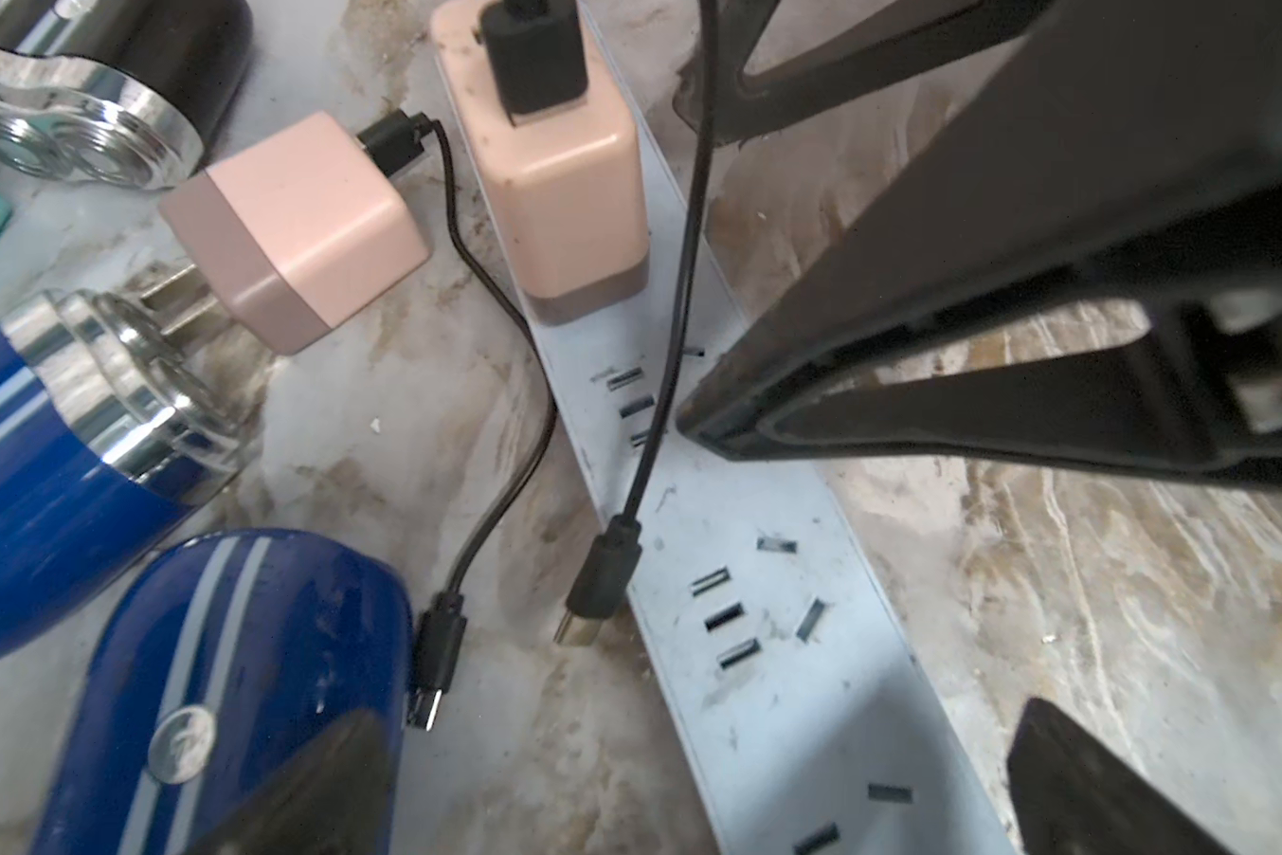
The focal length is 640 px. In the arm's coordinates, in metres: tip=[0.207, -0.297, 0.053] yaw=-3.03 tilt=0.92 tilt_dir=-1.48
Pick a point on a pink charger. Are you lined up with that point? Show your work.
Pink charger: pixel (296, 230)
Going straight down, the gripper lands at: (697, 732)
Offset right in the image ≈ -0.093 m
Offset up in the image ≈ 0.096 m
Image right, in the arm's axes = (cos(yaw), sin(yaw)) = (cos(-3.03), sin(-3.03)) = (-0.994, -0.111)
Image up, in the arm's axes = (-sin(yaw), cos(yaw)) = (0.111, -0.994)
Move = offset right × image right + offset up × image up = -0.093 × (-0.994, -0.111) + 0.096 × (0.111, -0.994) = (0.103, -0.085) m
Goal = tip + move = (0.207, -0.297) + (0.103, -0.085) = (0.310, -0.382) m
Distance to move = √(0.103² + (-0.085)²) = 0.134 m
Lined up (within 0.02 m)? 0.134 ≥ 0.02, so no
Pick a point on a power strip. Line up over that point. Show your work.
Power strip: pixel (845, 799)
Going straight down, the gripper lands at: (697, 732)
Offset right in the image ≈ 0.023 m
Offset up in the image ≈ -0.009 m
Image right, in the arm's axes = (cos(yaw), sin(yaw)) = (cos(-3.03), sin(-3.03)) = (-0.994, -0.111)
Image up, in the arm's axes = (-sin(yaw), cos(yaw)) = (0.111, -0.994)
Move = offset right × image right + offset up × image up = 0.023 × (-0.994, -0.111) + (-0.009) × (0.111, -0.994) = (-0.024, 0.006) m
Goal = tip + move = (0.207, -0.297) + (-0.024, 0.006) = (0.183, -0.291) m
Distance to move = √((-0.024)² + 0.006²) = 0.025 m
Lined up to begin with (within 0.02 m)? 0.025 ≥ 0.02, so no
